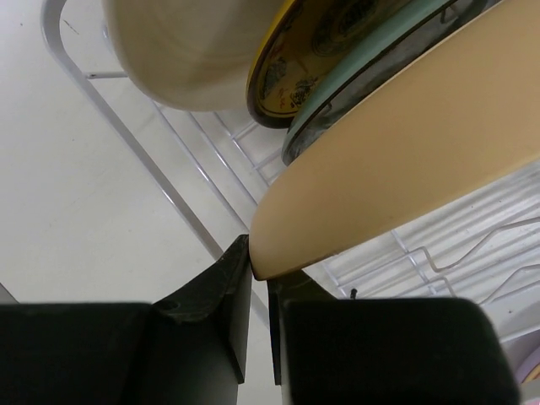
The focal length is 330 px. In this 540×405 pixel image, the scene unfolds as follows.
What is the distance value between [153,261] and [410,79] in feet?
1.013

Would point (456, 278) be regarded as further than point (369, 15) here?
Yes

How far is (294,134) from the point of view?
148 millimetres

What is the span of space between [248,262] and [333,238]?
40 mm

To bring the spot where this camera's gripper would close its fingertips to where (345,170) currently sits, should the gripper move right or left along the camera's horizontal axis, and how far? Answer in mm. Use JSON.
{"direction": "right", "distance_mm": 25}

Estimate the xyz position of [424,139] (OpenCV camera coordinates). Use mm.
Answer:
(34, -15, 72)

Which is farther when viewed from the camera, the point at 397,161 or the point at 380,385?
the point at 397,161

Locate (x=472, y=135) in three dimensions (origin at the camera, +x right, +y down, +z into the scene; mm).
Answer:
(40, -14, 66)

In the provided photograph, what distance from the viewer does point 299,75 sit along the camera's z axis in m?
0.182

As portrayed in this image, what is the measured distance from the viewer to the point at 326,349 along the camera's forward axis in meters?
0.031

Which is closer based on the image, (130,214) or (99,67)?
(99,67)

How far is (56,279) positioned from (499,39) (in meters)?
0.437

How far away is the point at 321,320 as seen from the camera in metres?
0.033

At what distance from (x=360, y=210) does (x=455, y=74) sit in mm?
36

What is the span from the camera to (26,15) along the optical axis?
27.8 cm

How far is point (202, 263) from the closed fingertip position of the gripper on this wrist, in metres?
0.187

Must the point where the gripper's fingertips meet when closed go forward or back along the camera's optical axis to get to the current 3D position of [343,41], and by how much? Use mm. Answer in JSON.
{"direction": "forward", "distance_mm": 24}

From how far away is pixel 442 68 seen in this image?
2.91 inches

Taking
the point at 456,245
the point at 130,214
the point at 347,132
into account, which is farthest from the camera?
the point at 130,214

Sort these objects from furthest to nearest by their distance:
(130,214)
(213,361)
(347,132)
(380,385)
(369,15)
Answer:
(130,214) → (369,15) → (347,132) → (213,361) → (380,385)

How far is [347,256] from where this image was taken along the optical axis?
11.26 inches

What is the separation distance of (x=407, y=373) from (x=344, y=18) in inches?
6.67

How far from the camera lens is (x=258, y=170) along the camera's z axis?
10.98 inches

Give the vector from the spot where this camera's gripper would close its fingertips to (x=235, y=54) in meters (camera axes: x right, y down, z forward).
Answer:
(-0.012, -0.090, 0.010)

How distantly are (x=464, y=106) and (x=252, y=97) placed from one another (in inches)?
4.22

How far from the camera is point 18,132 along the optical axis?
1.044ft

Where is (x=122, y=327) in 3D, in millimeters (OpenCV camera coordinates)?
(-15, 12, 32)
